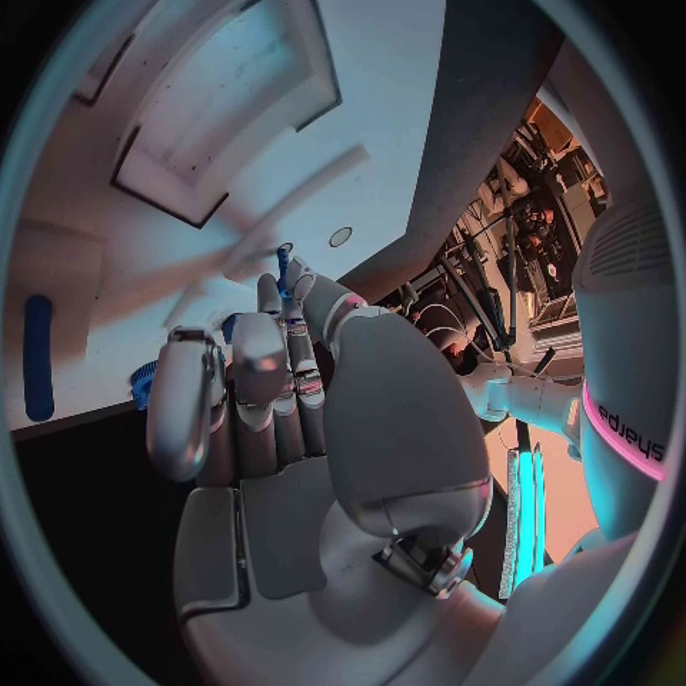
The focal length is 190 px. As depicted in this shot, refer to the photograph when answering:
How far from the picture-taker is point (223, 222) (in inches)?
3.39

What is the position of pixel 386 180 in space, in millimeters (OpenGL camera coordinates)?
(37, 99, -124)

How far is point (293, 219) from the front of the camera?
10.9 centimetres

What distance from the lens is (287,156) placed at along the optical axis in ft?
0.240

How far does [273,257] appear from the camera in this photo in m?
0.134

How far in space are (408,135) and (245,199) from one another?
105 mm

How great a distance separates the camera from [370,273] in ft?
1.070

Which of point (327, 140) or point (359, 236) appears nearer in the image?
point (327, 140)

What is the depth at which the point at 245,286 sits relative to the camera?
5.71 inches

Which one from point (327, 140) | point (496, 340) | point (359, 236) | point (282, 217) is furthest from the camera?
point (496, 340)

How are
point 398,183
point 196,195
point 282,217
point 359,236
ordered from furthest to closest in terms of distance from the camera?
point 359,236
point 398,183
point 282,217
point 196,195

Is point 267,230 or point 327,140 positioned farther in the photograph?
point 267,230

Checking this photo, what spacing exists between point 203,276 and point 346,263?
0.158 m

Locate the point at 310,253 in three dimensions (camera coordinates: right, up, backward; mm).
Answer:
(-23, 60, -155)

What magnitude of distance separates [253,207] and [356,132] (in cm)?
6.4

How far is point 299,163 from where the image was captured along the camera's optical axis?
8.0 cm

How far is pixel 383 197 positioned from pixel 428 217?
136 millimetres

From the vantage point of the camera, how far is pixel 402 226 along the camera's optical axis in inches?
8.53

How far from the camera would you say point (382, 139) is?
8.8cm

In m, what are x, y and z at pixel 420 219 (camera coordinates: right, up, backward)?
(0.112, 0.134, -0.226)

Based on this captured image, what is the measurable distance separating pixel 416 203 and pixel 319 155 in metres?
0.150

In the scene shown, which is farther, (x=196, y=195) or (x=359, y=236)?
(x=359, y=236)

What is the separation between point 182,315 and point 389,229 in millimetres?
218
